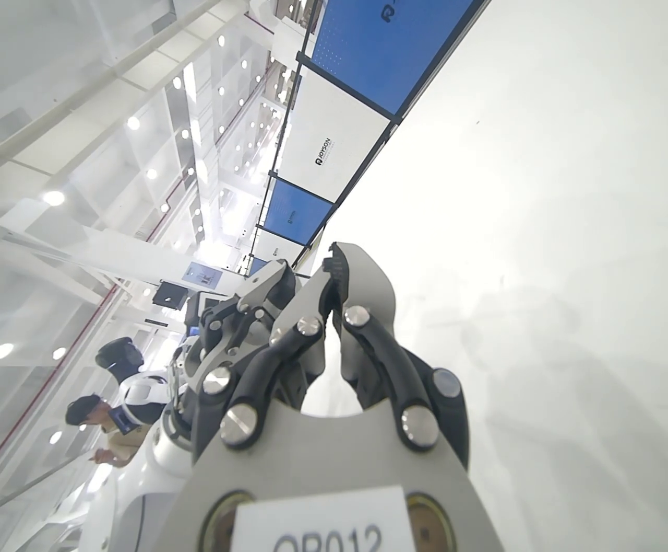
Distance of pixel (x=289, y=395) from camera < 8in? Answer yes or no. Yes.
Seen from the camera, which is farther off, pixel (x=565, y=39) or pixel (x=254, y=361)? Pixel (x=565, y=39).
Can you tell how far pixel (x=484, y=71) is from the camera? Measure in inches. 10.1in.
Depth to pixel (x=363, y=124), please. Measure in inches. 90.8in.
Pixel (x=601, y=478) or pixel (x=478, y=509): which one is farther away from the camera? Pixel (x=601, y=478).
